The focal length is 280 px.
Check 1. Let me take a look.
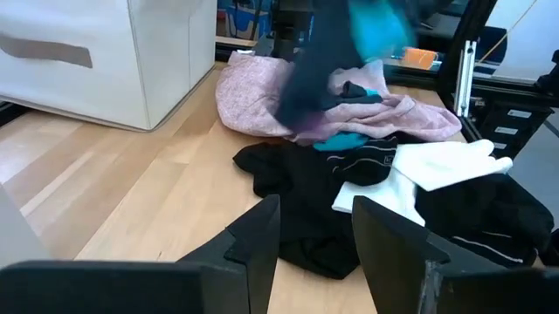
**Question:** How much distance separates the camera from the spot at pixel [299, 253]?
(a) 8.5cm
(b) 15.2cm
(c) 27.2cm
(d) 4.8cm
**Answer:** c

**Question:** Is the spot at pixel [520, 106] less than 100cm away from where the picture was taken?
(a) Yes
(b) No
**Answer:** a

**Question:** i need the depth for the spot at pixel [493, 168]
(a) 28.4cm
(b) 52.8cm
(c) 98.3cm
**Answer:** a

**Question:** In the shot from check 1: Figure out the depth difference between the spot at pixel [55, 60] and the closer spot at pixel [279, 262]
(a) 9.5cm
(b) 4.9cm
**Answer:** a

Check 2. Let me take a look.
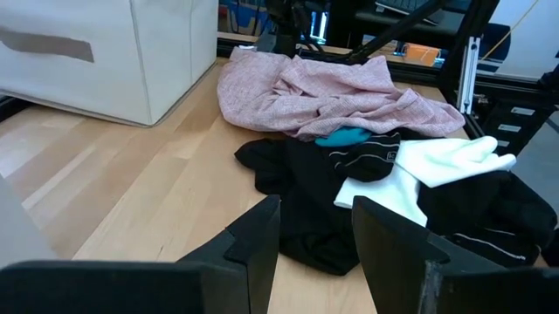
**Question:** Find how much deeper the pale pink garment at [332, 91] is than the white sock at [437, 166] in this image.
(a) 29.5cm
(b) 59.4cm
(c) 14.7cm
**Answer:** c

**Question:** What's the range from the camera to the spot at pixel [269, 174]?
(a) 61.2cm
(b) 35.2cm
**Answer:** b

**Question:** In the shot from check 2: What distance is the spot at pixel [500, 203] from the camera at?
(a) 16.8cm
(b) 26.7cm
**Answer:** b

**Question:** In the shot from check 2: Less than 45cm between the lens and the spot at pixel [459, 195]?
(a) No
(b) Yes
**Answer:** b

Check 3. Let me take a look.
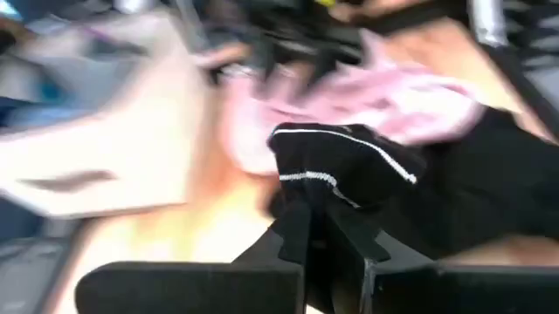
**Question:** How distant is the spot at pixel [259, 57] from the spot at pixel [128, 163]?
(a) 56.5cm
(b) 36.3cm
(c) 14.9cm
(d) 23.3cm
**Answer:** d

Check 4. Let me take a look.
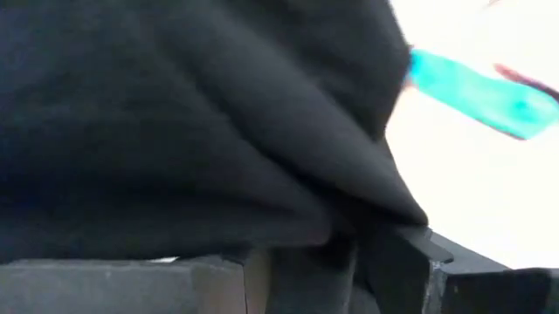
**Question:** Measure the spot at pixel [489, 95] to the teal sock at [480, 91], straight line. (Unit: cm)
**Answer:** 1.1cm

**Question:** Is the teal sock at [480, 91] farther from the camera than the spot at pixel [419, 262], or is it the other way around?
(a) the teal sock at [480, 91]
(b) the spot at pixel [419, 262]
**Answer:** a

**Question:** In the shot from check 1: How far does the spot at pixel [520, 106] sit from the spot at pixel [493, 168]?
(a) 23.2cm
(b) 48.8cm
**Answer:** b

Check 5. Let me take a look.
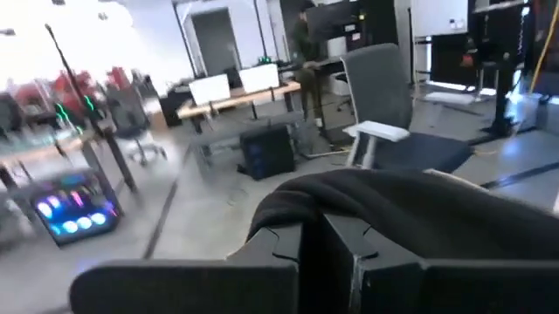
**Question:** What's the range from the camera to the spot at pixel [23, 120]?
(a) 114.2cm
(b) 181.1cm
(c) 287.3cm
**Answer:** c

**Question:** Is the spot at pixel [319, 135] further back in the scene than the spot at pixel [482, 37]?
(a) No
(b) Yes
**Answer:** b

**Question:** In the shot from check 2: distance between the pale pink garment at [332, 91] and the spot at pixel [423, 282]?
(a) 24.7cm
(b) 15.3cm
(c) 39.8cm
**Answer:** c

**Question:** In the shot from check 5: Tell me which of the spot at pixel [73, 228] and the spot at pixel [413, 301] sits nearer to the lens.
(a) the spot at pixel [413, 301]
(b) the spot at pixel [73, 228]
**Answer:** a

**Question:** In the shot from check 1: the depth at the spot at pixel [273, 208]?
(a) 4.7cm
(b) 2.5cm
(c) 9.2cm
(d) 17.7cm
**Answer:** c

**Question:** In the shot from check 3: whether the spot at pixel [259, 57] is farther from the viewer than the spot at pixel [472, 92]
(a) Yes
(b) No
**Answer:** a

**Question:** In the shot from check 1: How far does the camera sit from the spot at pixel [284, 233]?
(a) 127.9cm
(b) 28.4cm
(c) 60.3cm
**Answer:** b

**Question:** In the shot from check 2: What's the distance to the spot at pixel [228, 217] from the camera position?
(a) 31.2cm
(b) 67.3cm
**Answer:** a

